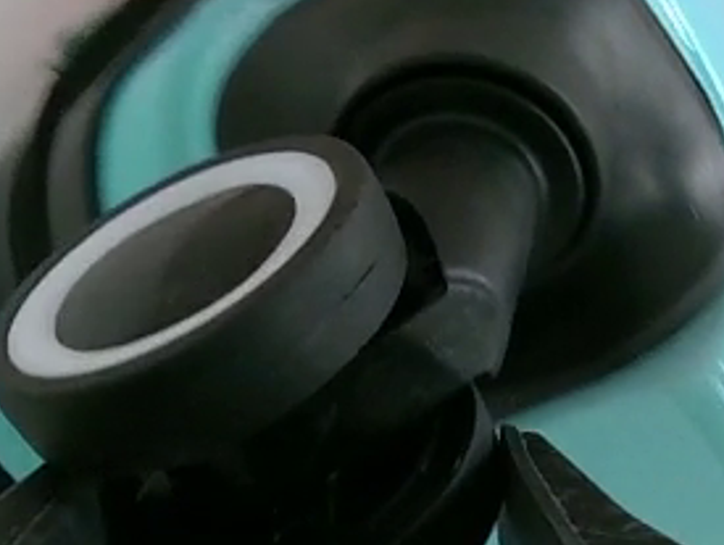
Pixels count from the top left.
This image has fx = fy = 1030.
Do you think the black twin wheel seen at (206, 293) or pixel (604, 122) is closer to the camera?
the black twin wheel seen at (206, 293)

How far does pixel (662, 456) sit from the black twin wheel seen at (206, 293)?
107 mm

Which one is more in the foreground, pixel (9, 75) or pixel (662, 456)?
pixel (662, 456)

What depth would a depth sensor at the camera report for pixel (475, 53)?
176 mm

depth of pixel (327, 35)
185 mm

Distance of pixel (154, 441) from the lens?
114 mm

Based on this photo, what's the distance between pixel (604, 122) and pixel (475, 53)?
25 mm

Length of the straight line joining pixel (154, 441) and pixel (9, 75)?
304 mm

